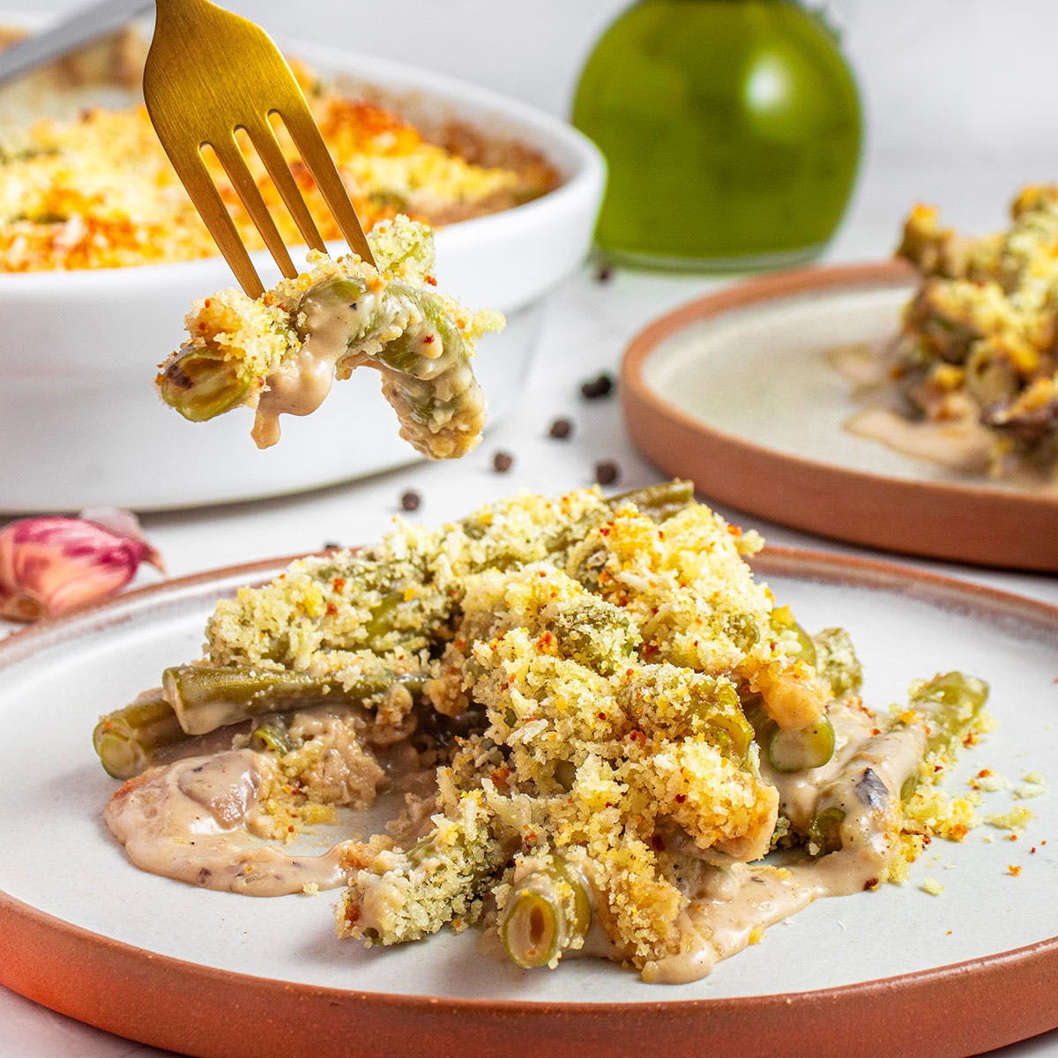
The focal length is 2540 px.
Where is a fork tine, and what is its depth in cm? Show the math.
Pixel: (324, 173)
Endpoints: (287, 100), (372, 264)
Size in the image = √((372 − 287)² + (264 − 100)²) = 185 px
True size ≈ 3.1 cm
Depth = focal length × true size / size in the image = 2540 × 3.1 / 185 = 42.6 cm
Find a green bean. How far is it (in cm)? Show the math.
Pixel: (261, 692)
Endpoints: (166, 698), (420, 683)
Size in the image = √((420 − 166)² + (698 − 683)²) = 254 px
True size ≈ 4.5 cm
Depth = focal length × true size / size in the image = 2540 × 4.5 / 254 = 45.0 cm
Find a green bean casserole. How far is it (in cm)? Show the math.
Pixel: (539, 741)
Endpoints: (100, 729), (970, 741)
Size in the image = √((970 − 100)² + (741 − 729)²) = 870 px
True size ≈ 14.7 cm
Depth = focal length × true size / size in the image = 2540 × 14.7 / 870 = 42.9 cm
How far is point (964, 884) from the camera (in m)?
0.419
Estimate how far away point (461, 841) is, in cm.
41.0
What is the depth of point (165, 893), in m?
0.415
